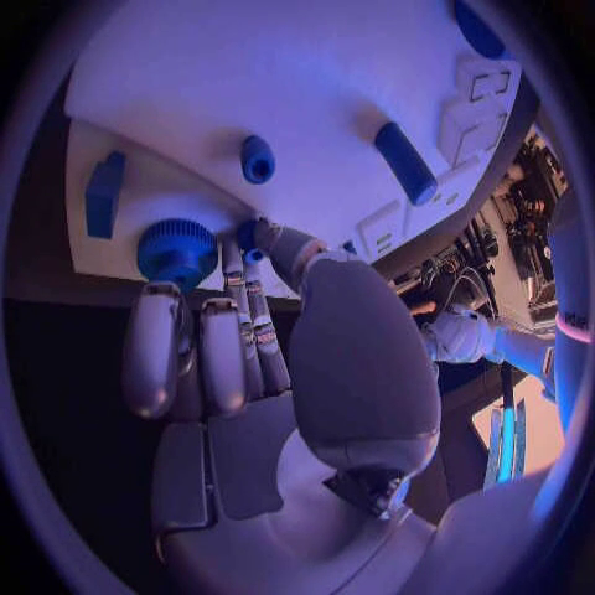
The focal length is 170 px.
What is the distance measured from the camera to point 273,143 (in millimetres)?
62

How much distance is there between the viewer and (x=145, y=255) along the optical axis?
83 mm

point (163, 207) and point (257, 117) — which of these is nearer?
point (257, 117)

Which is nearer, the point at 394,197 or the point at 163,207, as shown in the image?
the point at 163,207

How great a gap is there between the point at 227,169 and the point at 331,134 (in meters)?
0.051

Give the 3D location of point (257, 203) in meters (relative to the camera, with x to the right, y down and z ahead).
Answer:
(-0.021, -0.045, 0.094)

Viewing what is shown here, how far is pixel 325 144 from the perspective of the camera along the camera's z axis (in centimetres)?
7.0

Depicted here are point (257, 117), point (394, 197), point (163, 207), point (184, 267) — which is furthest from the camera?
point (394, 197)

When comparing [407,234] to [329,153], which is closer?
[329,153]

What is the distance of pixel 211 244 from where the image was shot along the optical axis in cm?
10.6

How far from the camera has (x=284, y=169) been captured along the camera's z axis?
7.7 centimetres

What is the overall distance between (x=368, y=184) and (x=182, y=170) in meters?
0.120

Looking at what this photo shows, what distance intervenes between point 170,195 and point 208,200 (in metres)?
0.023

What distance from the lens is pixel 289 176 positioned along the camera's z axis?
3.26 inches

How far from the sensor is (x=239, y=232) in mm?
117

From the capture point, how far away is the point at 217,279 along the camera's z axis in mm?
169

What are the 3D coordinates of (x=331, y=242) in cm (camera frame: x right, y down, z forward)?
(4.4, -5.0, 18.2)

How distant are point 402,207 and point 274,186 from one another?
15.2 cm

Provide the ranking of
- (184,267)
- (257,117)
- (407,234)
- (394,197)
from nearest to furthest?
1. (257,117)
2. (184,267)
3. (394,197)
4. (407,234)

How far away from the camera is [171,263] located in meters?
0.090

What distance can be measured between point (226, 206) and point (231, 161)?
0.111 feet

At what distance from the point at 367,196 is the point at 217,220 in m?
0.118

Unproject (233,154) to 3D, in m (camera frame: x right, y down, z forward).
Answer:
(-0.026, -0.050, 0.060)
